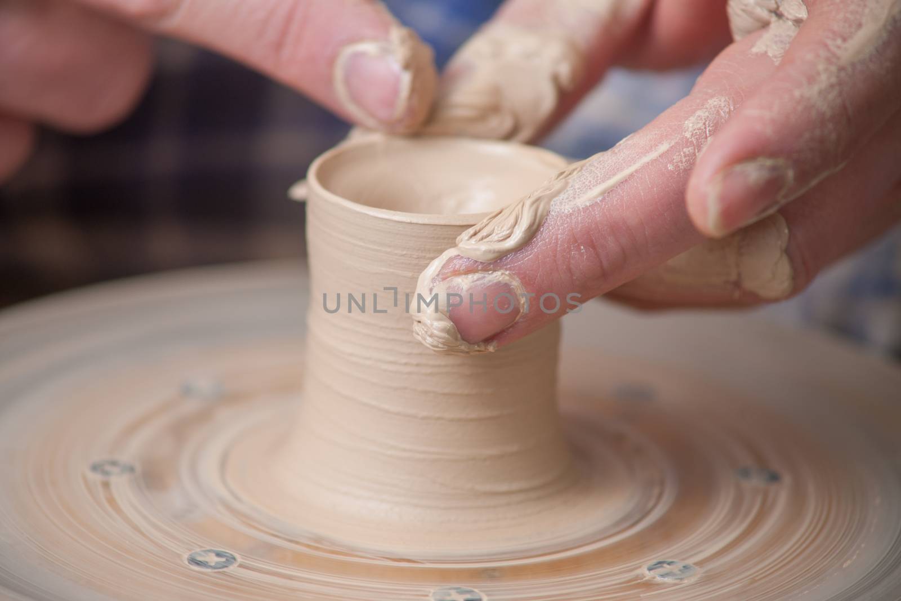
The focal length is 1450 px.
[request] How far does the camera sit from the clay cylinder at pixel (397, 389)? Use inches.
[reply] 10.9
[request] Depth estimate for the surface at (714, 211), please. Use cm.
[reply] 23.5
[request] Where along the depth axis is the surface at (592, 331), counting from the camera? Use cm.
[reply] 38.0
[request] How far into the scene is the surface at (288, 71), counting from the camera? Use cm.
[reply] 31.7
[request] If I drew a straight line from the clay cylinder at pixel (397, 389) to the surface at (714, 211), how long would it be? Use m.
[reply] 0.074
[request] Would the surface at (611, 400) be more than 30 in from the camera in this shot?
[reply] Nope.
